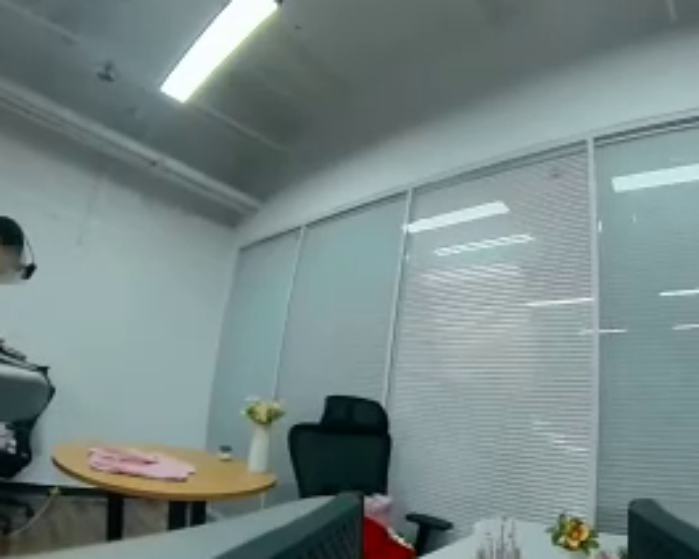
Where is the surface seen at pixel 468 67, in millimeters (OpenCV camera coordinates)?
(662, -1350, 2307)

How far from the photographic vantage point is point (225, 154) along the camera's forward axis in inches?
165.05

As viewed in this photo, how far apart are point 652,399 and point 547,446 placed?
0.443m

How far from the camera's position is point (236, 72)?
3.387 meters

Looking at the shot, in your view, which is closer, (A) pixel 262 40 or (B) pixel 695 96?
(B) pixel 695 96

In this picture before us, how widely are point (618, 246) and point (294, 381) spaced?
209.3 centimetres

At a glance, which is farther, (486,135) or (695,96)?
(486,135)

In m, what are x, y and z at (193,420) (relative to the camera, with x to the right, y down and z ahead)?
(-1.363, 1.150, 3.416)

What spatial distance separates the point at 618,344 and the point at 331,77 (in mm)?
2956

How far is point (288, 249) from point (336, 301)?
83.9 cm

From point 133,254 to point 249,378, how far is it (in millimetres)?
1467

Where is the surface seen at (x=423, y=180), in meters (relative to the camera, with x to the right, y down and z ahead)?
(0.397, -0.566, 2.243)

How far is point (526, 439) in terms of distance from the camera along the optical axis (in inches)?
53.87

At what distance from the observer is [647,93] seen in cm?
136.3

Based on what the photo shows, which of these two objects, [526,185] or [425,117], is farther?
[425,117]

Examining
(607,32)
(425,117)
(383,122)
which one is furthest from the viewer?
(383,122)

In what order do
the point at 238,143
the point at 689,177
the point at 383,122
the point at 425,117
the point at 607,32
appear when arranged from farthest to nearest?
1. the point at 238,143
2. the point at 383,122
3. the point at 425,117
4. the point at 607,32
5. the point at 689,177

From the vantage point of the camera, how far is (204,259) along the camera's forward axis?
3.845 metres

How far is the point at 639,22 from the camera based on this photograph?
1.479 m

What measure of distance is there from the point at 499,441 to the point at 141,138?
3863 mm

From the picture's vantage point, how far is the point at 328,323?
8.340 feet

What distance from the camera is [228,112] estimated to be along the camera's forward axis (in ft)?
12.378

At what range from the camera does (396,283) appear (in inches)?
85.30
